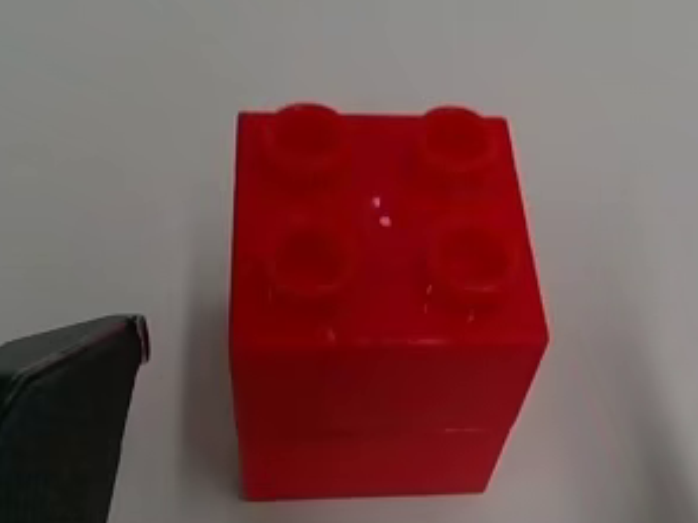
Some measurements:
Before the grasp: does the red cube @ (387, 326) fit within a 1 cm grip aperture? no
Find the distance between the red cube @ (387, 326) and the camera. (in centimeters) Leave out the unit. 9
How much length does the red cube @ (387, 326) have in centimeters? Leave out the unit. 5
